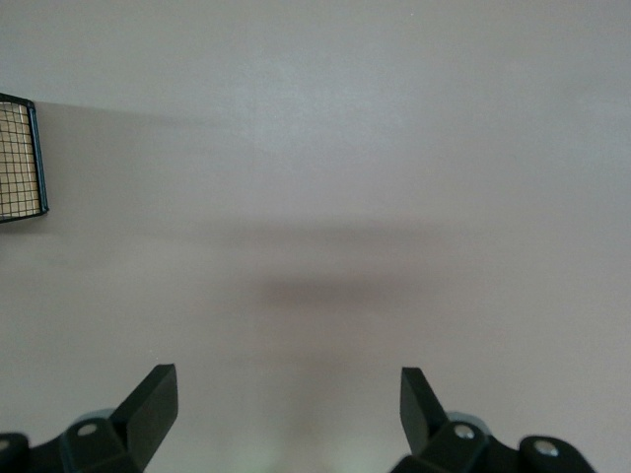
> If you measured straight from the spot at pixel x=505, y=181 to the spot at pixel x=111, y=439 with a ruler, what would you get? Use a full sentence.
The vector from the spot at pixel x=505, y=181 to the spot at pixel x=111, y=439 has a length of 57.0 centimeters.
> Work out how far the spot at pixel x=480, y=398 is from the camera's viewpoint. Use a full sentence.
From the lens, the spot at pixel x=480, y=398 is about 62.1 centimeters away.
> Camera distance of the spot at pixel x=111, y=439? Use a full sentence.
The estimated depth of the spot at pixel x=111, y=439 from the camera is 10.5 centimeters.
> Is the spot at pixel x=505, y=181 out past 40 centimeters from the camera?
Yes
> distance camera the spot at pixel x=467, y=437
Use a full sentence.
From where the picture was taken, the spot at pixel x=467, y=437 is about 10.1 centimeters away.
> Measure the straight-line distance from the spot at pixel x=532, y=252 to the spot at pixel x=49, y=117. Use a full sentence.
The distance of the spot at pixel x=532, y=252 from the spot at pixel x=49, y=117 is about 72.4 centimeters.
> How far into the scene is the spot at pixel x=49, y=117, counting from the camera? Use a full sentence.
The range from the camera to the spot at pixel x=49, y=117 is 52.5 centimeters.
